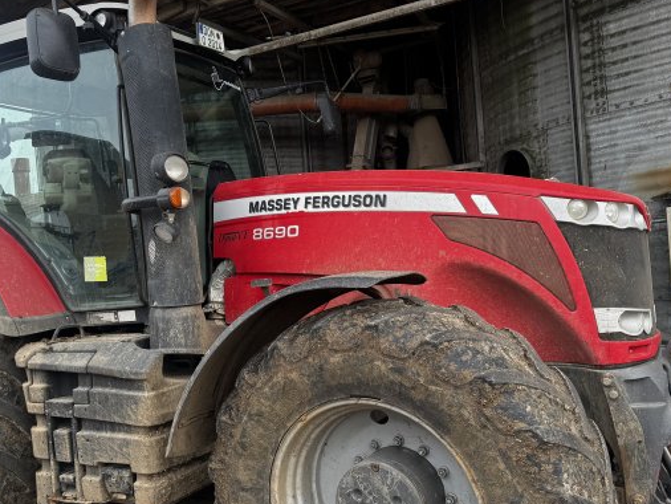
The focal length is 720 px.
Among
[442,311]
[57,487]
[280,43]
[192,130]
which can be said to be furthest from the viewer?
[280,43]

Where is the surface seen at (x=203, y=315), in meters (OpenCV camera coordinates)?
(-0.54, 0.26, 2.92)

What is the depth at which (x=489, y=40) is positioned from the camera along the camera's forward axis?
284 inches

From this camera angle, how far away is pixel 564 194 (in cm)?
270

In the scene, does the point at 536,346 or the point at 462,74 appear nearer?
the point at 536,346

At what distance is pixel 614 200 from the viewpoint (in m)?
2.83

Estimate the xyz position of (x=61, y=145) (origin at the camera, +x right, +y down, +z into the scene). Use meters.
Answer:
(-1.23, -0.48, 3.17)

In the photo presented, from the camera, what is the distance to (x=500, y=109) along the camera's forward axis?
7.20 metres

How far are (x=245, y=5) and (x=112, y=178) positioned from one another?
4.25m

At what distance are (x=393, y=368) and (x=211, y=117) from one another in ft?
5.85

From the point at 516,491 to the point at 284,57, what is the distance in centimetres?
654

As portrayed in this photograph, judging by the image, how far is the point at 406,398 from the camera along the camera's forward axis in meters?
2.23

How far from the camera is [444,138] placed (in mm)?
8423

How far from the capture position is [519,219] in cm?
262

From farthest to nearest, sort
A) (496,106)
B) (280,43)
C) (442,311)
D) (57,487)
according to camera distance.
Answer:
(496,106) > (280,43) > (57,487) > (442,311)

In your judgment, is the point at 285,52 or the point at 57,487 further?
the point at 285,52

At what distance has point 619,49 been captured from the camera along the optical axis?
20.3 feet

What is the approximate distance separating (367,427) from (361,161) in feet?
17.6

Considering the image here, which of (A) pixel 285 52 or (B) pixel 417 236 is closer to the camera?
(B) pixel 417 236

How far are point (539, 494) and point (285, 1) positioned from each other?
18.8ft

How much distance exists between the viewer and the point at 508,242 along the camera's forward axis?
2625mm

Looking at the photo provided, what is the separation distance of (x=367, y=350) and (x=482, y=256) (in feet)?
2.03

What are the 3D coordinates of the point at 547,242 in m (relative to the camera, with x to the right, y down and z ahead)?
(0.73, -0.03, 2.61)
